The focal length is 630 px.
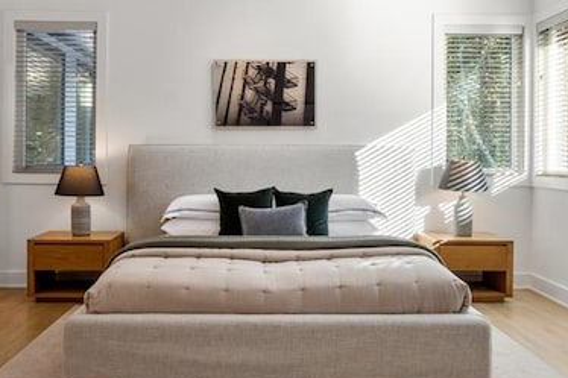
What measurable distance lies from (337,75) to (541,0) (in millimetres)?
1693

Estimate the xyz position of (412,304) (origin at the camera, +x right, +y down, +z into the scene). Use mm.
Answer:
(582, 522, 2908)

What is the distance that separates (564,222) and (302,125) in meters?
2.07

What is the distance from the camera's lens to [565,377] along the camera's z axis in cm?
304

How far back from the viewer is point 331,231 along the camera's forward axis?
4.42m

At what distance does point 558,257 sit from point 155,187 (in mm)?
3069

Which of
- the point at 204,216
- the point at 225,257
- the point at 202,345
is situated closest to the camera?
the point at 202,345

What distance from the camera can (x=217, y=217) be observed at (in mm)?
4493

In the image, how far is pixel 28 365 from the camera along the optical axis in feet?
10.2

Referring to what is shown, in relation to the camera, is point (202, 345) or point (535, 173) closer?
point (202, 345)

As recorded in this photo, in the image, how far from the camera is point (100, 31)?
196 inches

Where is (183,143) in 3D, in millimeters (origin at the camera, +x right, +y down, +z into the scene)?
(-803, -364, 5027)

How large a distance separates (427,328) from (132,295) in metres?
1.32

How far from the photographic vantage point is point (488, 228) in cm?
516

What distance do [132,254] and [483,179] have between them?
2757 millimetres

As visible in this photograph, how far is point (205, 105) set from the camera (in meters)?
5.04

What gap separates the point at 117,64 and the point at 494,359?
349 cm

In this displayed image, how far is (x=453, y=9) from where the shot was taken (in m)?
5.08

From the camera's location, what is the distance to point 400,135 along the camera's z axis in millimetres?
5099

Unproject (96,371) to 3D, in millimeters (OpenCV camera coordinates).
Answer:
(-818, 792, 2794)

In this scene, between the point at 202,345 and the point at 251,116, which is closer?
the point at 202,345

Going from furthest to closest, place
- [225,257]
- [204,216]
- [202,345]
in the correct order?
1. [204,216]
2. [225,257]
3. [202,345]

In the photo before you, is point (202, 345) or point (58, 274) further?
point (58, 274)
